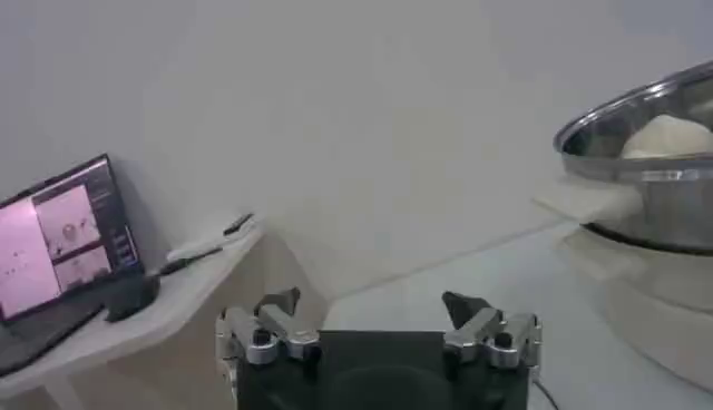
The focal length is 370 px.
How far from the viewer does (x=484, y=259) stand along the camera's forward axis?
66.6cm

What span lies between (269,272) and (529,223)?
0.52m

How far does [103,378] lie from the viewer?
2.975 feet

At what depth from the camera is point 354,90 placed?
0.65m

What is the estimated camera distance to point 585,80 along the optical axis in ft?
1.96

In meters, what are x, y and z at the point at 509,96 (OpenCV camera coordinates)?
(0.264, -0.185, 0.620)

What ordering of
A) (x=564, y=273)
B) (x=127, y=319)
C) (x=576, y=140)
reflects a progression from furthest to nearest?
(x=564, y=273)
(x=127, y=319)
(x=576, y=140)

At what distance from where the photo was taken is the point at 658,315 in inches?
12.13

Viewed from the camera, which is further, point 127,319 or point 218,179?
point 218,179

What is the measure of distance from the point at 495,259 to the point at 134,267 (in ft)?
2.20

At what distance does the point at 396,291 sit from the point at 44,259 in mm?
714

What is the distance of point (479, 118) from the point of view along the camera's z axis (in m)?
0.64

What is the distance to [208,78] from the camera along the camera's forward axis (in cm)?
67.0

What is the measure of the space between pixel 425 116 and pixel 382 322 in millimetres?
364

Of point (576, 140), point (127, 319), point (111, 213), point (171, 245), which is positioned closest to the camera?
point (576, 140)

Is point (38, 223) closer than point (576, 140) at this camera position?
No

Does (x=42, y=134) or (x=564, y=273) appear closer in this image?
(x=564, y=273)

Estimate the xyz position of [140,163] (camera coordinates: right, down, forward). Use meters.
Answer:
(-0.427, -0.084, 0.732)

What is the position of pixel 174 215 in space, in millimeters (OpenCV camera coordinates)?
(-371, 21, 756)

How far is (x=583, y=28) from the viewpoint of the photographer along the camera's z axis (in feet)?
1.88

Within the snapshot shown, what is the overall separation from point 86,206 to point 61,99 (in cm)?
21.4

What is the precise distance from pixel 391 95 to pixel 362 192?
184mm

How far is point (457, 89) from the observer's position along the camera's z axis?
2.057ft
